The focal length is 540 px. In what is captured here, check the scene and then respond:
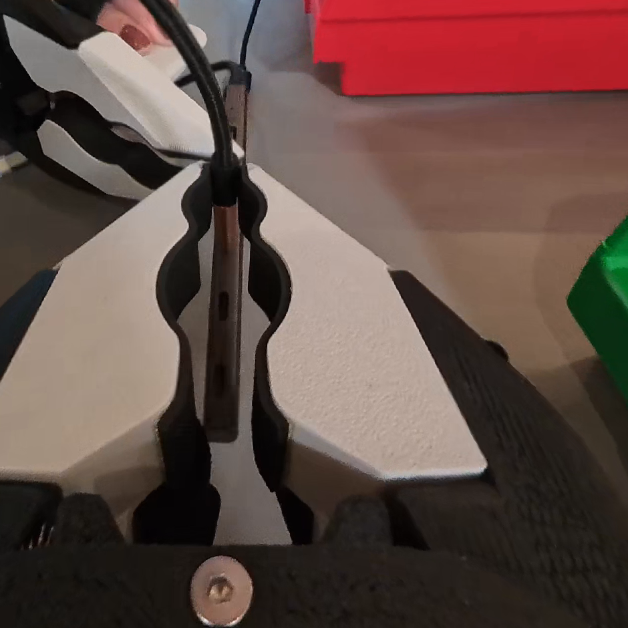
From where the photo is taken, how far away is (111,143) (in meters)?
0.201

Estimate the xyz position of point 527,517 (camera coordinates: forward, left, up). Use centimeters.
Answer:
(6.9, -2.2, -2.1)

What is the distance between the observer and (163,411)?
72mm

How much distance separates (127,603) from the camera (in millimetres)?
53

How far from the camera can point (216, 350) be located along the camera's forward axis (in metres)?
0.153

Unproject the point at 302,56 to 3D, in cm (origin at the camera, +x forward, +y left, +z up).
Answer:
(33.1, 0.9, 16.9)

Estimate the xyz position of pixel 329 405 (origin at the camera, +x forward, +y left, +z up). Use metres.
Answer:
(0.077, -0.001, -0.011)

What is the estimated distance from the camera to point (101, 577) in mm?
54

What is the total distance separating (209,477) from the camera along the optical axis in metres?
0.189

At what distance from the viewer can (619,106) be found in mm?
312

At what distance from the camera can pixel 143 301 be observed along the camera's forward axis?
0.086 m

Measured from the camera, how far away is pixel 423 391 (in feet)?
0.264
